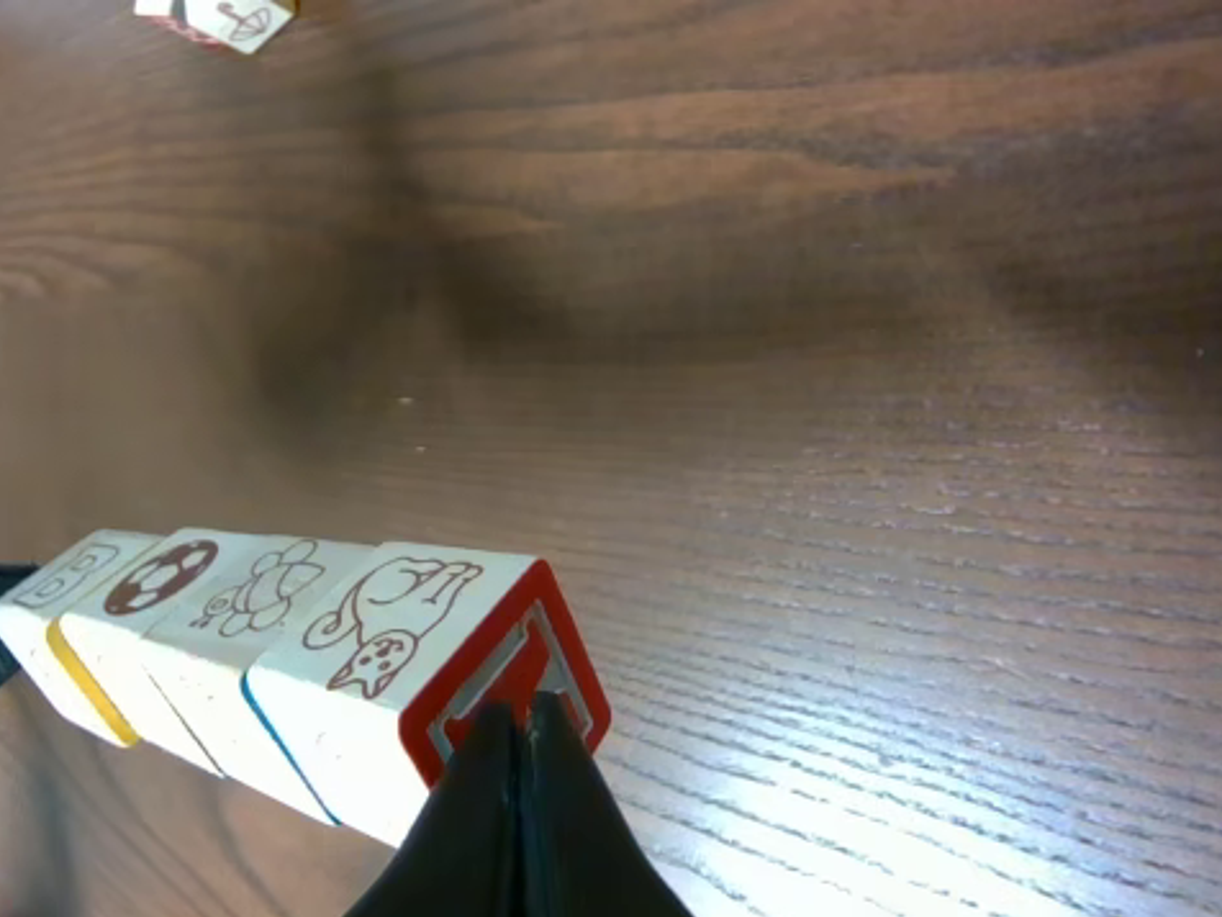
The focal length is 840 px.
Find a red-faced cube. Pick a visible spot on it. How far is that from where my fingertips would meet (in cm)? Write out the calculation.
Where the fingertips would meet: at (496, 765), depth: about 9.5 cm
Red-faced cube: at (440, 633), depth: about 10.3 cm
Ahead = object depth - fingertip depth = 10.3 - 9.5 = 0.8 cm
Right of the fingertips: about -0.7 cm
Down from the fingertips: about -1.3 cm
Distance = sqrt(ahead^2 + right^2 + down^2) = sqrt(0.8^2 + (-0.7)^2 + (-1.3)^2) = 1.7 cm
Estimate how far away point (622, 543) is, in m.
0.23
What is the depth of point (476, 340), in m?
0.26
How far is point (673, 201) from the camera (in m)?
0.22
